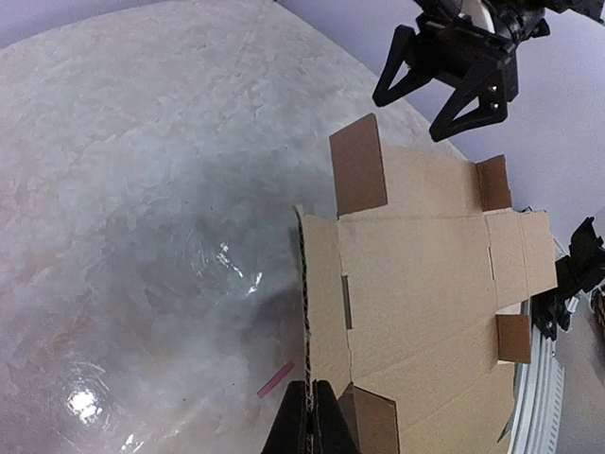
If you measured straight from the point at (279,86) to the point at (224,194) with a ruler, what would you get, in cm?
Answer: Somewhere around 19.6 cm.
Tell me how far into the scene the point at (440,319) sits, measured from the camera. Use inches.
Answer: Close to 7.7 in.
